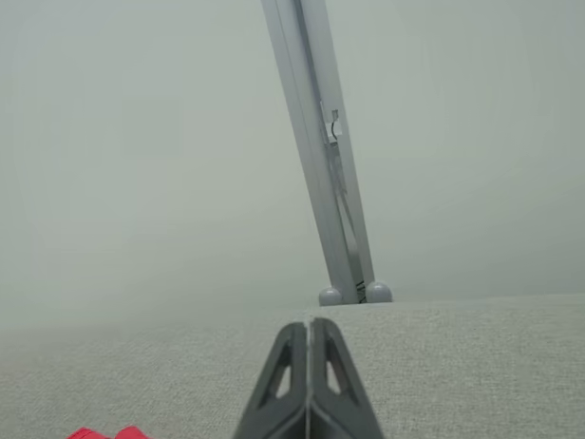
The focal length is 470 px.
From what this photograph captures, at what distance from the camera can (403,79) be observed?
1.995 ft

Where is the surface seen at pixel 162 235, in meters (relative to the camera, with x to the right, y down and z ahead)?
(-0.223, 0.028, 0.817)

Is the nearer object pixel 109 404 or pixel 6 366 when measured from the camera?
pixel 109 404

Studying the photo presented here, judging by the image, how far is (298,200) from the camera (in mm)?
710

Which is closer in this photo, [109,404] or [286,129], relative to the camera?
[109,404]

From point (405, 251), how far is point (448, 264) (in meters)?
0.064

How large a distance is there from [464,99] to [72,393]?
0.532 m

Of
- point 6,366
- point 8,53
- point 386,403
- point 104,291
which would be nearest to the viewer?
point 386,403

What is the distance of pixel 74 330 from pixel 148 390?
0.755 ft

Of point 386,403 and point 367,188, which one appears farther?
point 367,188

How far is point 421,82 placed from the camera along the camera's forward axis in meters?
0.601

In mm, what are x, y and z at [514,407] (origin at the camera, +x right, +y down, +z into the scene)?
(128, 107, 253)

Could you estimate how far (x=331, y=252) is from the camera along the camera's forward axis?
73.1cm

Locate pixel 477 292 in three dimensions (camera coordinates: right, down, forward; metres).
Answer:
(0.270, 0.105, 0.674)

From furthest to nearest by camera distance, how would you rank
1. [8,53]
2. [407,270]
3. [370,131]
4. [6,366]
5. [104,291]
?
[104,291] → [8,53] → [407,270] → [370,131] → [6,366]

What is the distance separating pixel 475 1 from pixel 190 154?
427 millimetres

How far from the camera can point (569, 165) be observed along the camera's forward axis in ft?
1.877

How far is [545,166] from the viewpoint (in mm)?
583

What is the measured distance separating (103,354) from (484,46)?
1.744 ft

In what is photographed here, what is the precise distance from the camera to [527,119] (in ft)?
1.877

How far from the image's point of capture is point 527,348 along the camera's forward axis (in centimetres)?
30.7

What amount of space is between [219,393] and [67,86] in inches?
24.22

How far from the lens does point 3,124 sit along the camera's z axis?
836 mm
